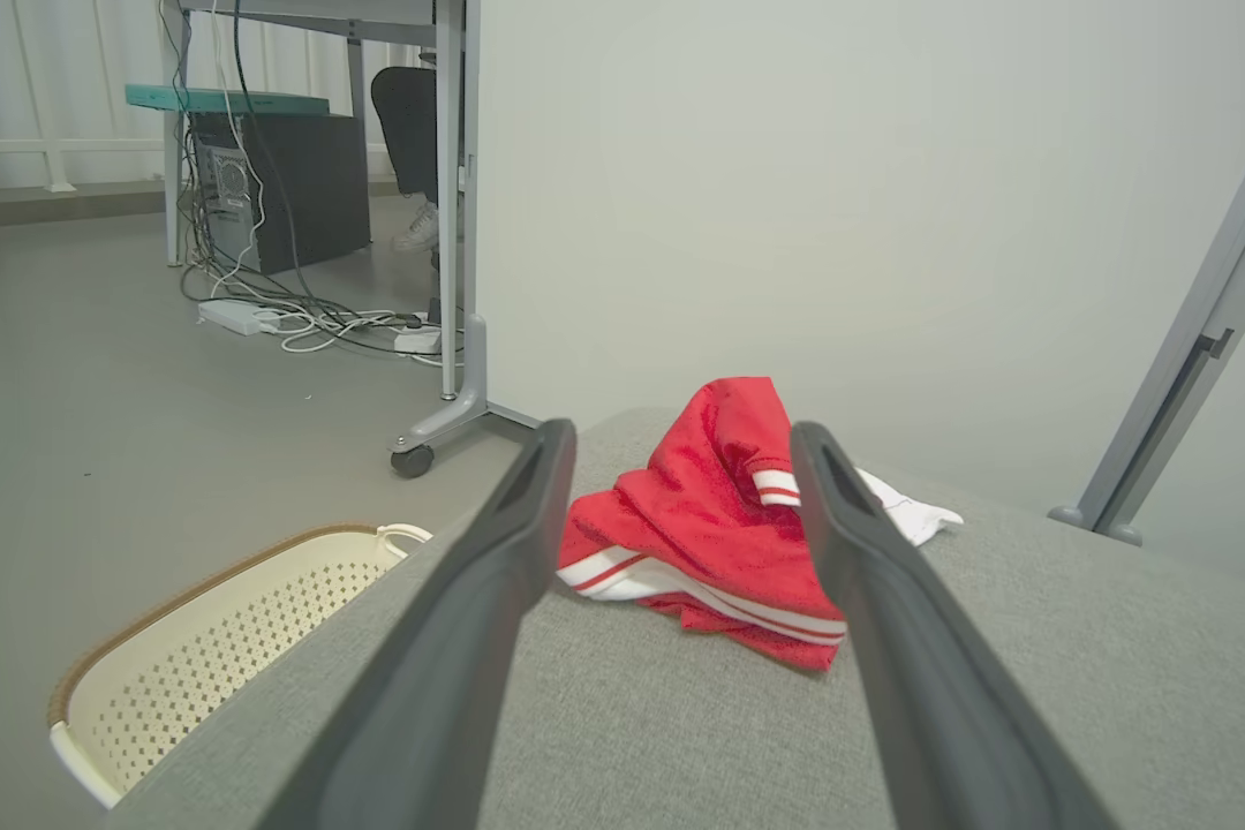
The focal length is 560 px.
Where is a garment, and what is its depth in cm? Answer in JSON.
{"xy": [701, 529], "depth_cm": 28.4}
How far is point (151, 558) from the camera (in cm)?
77.7
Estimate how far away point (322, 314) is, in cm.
158.1
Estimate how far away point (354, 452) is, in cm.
104.7
